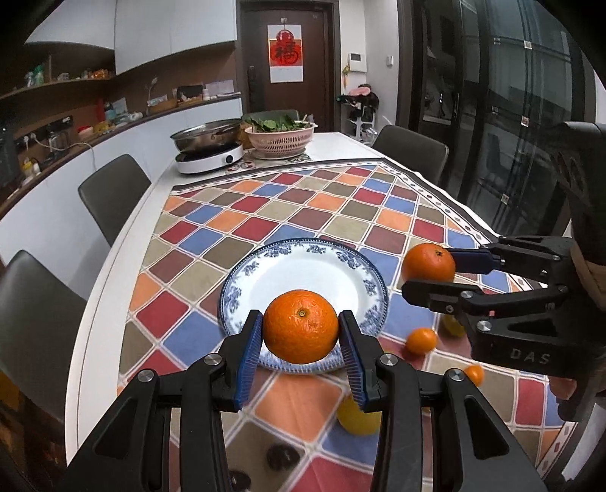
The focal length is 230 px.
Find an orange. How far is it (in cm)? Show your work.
Location: (299, 320)
Endpoints: (262, 326), (338, 326)
Size in the image = 338 − 262 = 76 px
Real size ≈ 3.6 cm
Distance from the camera = focal length × real size ÷ size in the image = 230 × 3.6 ÷ 76 = 10.9 cm
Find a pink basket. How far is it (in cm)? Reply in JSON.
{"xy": [276, 144], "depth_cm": 68.2}
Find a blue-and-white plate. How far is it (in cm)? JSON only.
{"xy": [329, 268], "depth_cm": 34.1}
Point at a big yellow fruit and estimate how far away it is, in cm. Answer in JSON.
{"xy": [358, 422], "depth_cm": 15.3}
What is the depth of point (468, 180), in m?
1.198
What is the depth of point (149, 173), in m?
1.575
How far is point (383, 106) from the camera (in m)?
1.713
